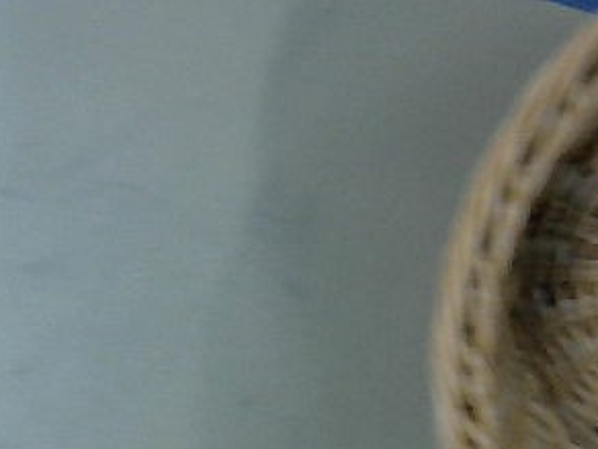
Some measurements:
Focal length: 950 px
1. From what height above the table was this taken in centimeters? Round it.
33 cm.
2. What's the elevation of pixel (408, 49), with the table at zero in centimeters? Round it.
0 cm.
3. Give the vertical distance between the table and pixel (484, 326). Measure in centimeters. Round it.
7 cm.
